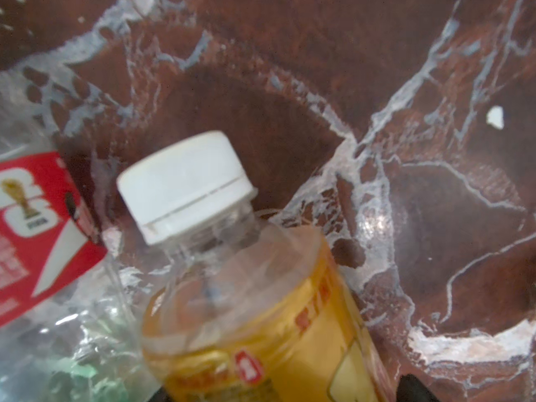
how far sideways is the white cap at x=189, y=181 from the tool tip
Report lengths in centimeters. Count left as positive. 2.5
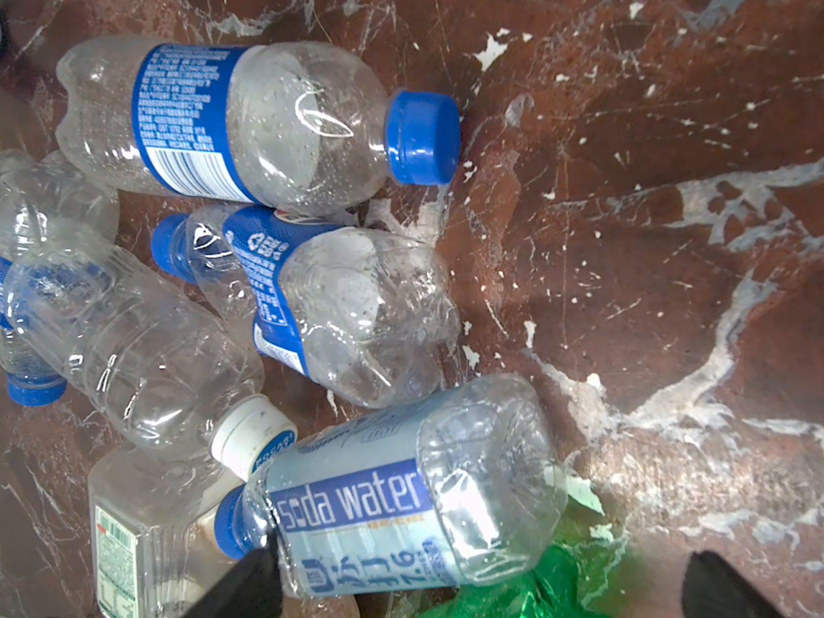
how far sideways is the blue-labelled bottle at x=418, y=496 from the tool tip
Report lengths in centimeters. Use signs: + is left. 1.6
